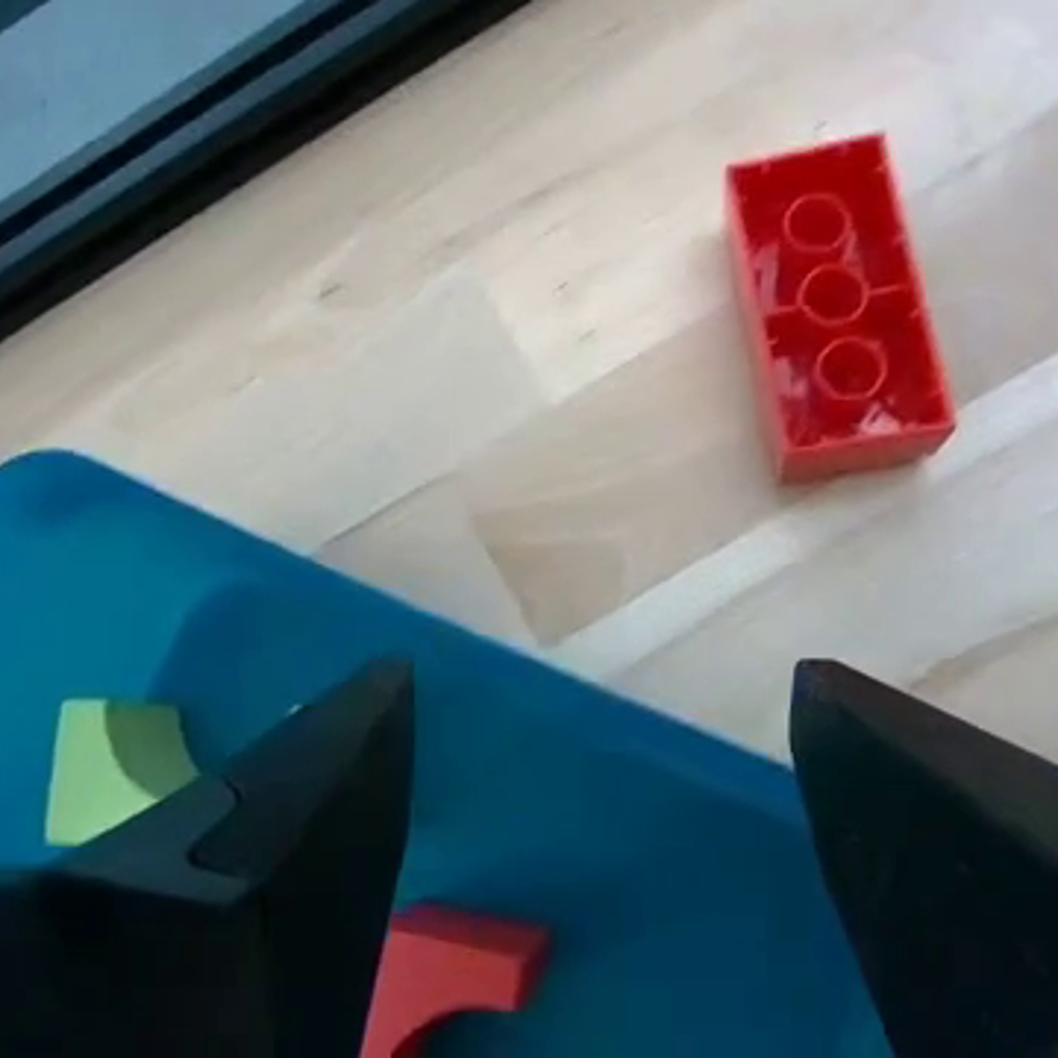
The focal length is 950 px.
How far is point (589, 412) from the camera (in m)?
0.216
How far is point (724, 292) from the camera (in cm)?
21.6
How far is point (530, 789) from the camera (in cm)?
20.0
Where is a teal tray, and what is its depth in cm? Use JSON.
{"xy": [74, 615], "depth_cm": 19.5}
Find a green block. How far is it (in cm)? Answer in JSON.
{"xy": [119, 771], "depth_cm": 18.4}
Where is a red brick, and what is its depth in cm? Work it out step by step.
Pixel: (836, 310)
Endpoints: (745, 330), (920, 291)
Span in pixels = sqrt((920 - 745)**2 + (330 - 291)**2) = 179 px
True span ~ 3.4 cm
Distance = focal length * true span / span in pixels = 950 * 3.4 / 179 = 18.0 cm
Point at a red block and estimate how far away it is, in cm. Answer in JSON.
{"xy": [459, 971], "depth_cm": 16.0}
